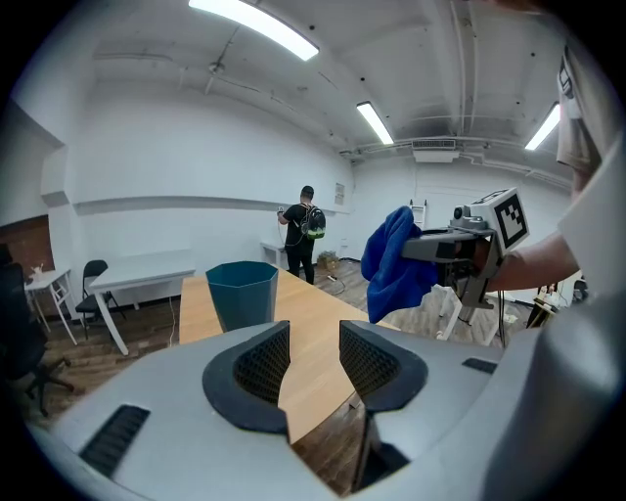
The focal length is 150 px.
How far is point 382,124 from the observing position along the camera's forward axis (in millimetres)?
1852

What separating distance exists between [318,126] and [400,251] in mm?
3448

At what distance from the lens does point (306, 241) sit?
2210mm

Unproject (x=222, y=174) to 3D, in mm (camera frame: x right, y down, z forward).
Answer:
(-1370, -1129, 1866)

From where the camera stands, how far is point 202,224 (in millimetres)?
1894

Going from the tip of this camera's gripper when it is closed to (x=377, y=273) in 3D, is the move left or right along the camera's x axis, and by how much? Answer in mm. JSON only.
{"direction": "right", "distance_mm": 84}

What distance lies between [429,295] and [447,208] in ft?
6.75

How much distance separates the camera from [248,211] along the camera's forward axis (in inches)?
94.38

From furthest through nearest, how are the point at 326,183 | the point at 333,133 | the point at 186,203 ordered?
the point at 326,183 → the point at 333,133 → the point at 186,203

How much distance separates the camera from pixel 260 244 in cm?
266.0

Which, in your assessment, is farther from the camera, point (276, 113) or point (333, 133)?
point (333, 133)

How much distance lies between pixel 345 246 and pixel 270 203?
9.174ft

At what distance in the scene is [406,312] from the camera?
197.6 centimetres

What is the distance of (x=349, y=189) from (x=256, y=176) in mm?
2889

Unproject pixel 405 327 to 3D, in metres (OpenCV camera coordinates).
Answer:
(1.210, 1.028, 1.653)

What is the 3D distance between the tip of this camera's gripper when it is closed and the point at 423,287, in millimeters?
162

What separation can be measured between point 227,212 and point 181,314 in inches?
76.93

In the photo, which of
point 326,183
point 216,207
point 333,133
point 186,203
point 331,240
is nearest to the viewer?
point 186,203

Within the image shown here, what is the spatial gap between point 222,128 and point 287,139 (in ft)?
4.02

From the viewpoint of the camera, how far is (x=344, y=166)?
3.88m

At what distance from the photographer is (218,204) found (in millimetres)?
2011

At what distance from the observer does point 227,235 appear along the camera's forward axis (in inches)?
86.59

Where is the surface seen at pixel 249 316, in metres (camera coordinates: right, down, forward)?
(-0.192, 0.199, 0.399)

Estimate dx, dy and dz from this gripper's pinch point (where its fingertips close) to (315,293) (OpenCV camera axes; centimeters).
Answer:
(0.0, 22.9, 83.8)

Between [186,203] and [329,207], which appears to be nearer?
[186,203]

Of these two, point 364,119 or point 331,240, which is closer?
point 364,119

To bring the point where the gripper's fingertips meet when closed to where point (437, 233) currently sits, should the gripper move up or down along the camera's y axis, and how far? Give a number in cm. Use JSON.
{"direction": "up", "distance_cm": 8.1}
